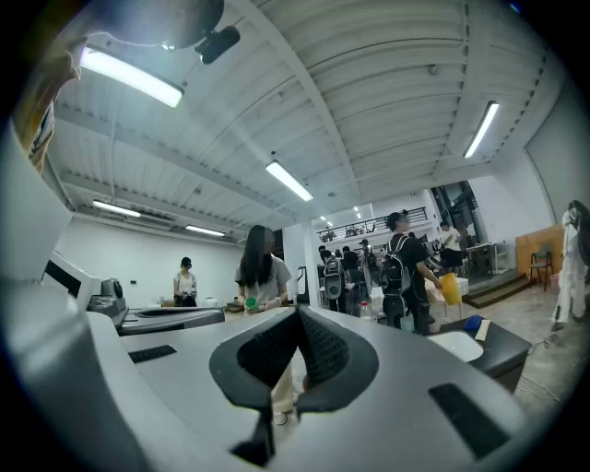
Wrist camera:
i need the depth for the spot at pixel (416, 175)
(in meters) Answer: 2.52m.
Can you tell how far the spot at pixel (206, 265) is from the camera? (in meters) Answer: 4.49m.
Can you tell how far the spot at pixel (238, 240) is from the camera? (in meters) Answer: 5.37m.
